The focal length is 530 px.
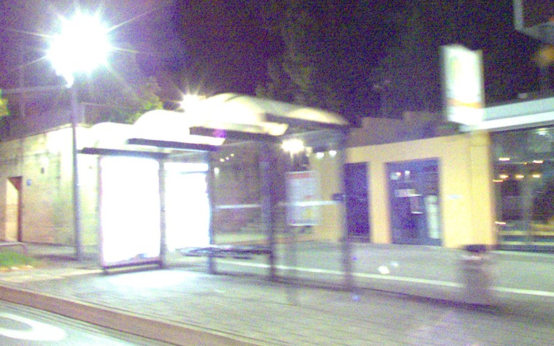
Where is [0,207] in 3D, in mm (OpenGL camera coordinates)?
(-9628, -1168, -18241)

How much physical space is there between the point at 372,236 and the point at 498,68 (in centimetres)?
1111

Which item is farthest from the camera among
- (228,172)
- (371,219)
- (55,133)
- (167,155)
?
(228,172)

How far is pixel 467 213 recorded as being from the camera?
42.4 ft

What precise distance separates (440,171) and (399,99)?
6661 millimetres

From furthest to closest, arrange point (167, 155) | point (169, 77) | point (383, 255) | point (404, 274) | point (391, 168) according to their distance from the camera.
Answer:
point (169, 77) > point (391, 168) > point (383, 255) > point (167, 155) > point (404, 274)

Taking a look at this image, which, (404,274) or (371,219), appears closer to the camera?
(404,274)

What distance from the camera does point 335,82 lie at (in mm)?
26753

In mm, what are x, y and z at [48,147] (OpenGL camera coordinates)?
(-7116, 777, -16465)

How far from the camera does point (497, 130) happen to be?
12.8 metres

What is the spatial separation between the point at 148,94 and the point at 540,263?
22.8 m

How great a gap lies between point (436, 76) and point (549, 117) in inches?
397

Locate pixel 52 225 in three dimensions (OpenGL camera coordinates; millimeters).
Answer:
(-6922, -1576, -16190)

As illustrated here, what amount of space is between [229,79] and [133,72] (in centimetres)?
3350

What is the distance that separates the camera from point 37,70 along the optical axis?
39.4 meters

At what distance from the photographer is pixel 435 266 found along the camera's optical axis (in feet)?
33.9

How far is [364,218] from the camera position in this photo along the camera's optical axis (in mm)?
17322

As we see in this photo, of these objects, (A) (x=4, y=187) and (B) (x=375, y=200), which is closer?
(B) (x=375, y=200)

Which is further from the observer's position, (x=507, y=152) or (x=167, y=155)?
(x=507, y=152)

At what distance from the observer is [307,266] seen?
421 inches

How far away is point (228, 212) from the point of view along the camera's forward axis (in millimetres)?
19378

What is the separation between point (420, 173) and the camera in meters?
16.0

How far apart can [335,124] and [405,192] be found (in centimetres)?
704
